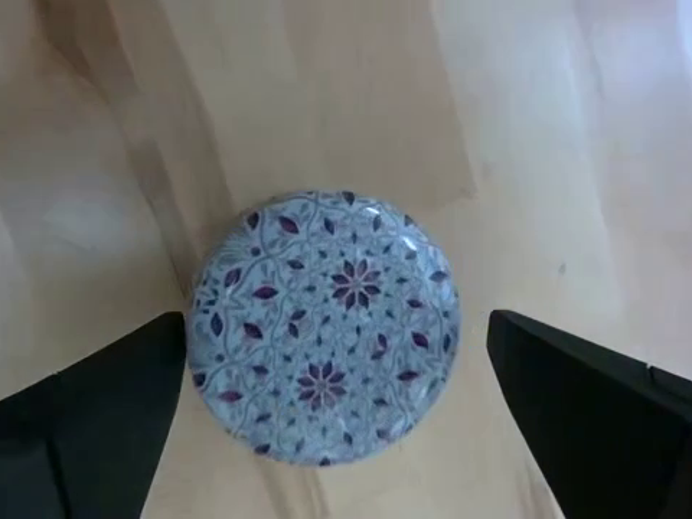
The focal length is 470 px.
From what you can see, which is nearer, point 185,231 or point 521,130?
point 185,231

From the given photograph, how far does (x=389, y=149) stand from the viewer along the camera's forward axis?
0.478ft

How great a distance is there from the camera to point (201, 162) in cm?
13.0

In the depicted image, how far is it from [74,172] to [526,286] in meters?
0.144

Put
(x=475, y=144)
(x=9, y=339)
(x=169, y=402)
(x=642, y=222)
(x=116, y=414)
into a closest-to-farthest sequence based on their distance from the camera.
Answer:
(x=116, y=414) → (x=169, y=402) → (x=9, y=339) → (x=475, y=144) → (x=642, y=222)

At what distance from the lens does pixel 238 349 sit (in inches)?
3.84

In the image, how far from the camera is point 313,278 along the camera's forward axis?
0.330ft

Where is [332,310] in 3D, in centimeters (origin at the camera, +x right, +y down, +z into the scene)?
(-0.3, 1.1, 10.2)

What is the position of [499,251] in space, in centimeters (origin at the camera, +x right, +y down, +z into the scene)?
(5.0, -0.3, 15.9)

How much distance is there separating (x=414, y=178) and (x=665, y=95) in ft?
0.324

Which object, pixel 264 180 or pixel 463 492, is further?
pixel 463 492

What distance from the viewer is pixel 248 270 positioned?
0.097 m

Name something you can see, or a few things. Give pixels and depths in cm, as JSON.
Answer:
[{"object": "stubby round holder", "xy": [325, 327], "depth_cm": 10.2}]

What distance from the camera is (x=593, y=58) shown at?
0.163 meters

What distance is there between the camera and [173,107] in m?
0.127

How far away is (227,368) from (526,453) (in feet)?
0.397

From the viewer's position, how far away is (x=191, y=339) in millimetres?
97

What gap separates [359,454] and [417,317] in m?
0.033
